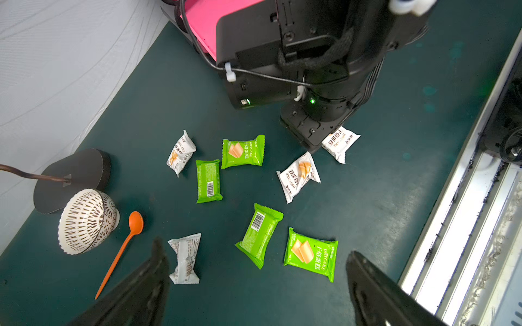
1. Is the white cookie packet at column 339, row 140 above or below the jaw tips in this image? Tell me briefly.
The white cookie packet at column 339, row 140 appears above the jaw tips in the image.
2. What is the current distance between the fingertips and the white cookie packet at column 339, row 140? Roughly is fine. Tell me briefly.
256 millimeters.
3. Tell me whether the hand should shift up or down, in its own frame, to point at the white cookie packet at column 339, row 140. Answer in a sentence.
You'd move down.
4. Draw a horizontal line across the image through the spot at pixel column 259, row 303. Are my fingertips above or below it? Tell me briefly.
In the image, the fingertips are above the spot at pixel column 259, row 303.
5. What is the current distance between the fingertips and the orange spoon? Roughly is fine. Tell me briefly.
367 millimeters.
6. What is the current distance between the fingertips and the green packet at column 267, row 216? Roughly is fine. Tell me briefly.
206 millimeters.
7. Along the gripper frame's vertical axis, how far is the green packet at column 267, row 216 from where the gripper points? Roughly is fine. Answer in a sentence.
It's 126 millimeters down in the gripper's frame.
